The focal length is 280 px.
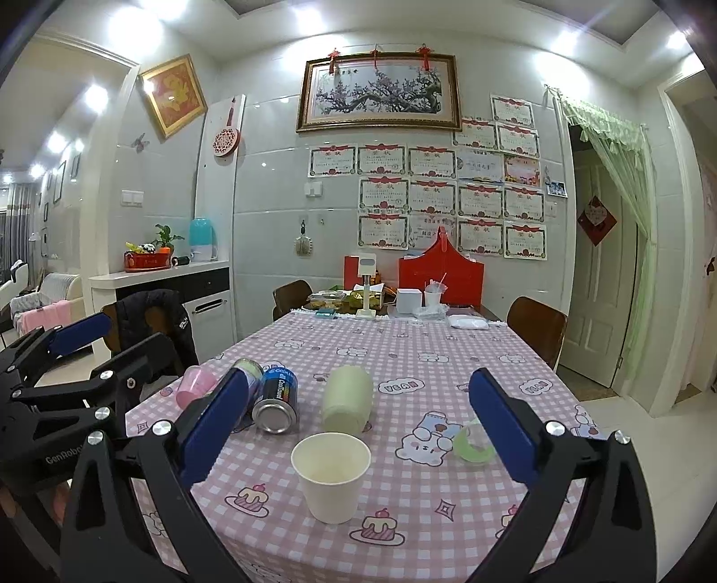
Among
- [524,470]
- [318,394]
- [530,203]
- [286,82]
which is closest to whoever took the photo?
[524,470]

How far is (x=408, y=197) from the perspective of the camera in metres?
1.428

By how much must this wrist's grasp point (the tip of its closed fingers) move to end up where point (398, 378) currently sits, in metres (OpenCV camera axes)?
(0.086, 0.144, 0.434)

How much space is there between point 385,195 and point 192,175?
1.343 metres

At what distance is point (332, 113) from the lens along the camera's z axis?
140.2 cm

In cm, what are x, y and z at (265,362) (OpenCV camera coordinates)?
(-21.4, 16.3, 61.1)

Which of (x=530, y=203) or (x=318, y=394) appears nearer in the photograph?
(x=318, y=394)

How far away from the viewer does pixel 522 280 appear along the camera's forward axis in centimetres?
137.8

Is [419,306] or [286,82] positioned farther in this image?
[286,82]

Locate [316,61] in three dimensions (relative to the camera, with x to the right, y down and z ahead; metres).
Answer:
(-0.269, -1.531, 1.341)

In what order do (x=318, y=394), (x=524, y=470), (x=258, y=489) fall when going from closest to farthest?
(x=524, y=470), (x=258, y=489), (x=318, y=394)

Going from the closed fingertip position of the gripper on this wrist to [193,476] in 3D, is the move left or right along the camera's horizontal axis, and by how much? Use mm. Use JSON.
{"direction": "left", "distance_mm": 52}

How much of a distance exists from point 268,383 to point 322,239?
4.067 ft

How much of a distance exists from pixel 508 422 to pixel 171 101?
6.877 ft

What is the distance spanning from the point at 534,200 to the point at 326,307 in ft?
4.247

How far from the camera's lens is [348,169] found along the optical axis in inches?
57.50

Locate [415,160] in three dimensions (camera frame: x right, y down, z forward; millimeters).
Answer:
(322, -728, 1384)

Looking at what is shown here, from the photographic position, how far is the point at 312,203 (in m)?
1.531

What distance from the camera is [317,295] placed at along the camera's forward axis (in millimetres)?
1143

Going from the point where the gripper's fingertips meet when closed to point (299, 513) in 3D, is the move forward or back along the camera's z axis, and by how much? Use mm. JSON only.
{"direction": "forward", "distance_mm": 95}

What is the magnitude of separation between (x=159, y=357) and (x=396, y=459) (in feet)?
1.051

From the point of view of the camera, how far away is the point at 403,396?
493 millimetres

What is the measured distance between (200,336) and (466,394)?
57.44 inches

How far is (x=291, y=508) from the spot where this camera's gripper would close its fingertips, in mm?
236

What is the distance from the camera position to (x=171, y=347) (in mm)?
127

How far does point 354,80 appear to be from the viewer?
1335mm

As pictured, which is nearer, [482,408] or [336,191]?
[482,408]
